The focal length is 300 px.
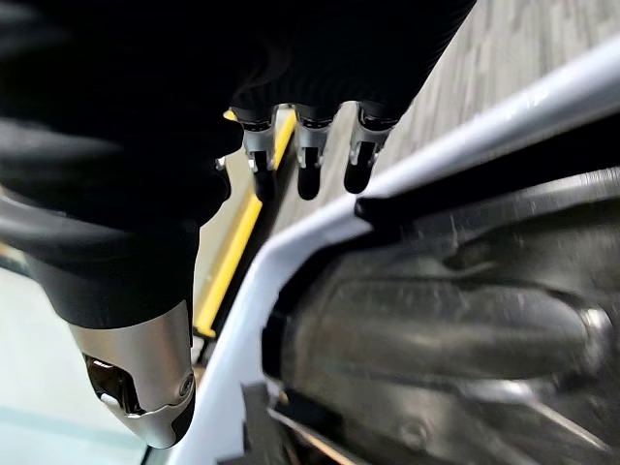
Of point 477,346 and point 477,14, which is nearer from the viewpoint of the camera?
point 477,346

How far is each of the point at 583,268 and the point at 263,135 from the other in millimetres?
162

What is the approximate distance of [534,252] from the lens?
0.16 m

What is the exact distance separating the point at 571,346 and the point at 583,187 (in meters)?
0.07

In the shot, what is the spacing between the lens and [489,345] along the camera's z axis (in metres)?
0.16

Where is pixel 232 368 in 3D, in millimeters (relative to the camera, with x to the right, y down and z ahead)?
(-66, 127, 322)

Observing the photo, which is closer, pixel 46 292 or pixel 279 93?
pixel 46 292

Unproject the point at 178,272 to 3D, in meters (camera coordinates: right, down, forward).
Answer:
(-0.025, 0.005, 0.065)

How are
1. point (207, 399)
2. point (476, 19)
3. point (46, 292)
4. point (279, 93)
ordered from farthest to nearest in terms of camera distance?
1. point (476, 19)
2. point (207, 399)
3. point (279, 93)
4. point (46, 292)

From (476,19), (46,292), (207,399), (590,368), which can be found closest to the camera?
(46,292)

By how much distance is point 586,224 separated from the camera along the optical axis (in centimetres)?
14.4

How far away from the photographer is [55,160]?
1.81 inches

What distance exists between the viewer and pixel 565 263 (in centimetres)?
14.7

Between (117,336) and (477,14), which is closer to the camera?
(117,336)

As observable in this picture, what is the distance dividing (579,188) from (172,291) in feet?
0.61

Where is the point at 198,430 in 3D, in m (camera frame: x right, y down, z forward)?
(-0.097, 0.184, 0.309)

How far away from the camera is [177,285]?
6.7 centimetres

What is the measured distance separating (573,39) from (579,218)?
1.735ft

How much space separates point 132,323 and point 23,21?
0.05 metres

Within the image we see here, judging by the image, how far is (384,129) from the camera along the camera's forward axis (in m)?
0.13

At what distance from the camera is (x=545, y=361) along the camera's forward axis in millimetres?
140

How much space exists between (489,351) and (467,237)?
0.215 feet

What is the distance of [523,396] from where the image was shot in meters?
0.14
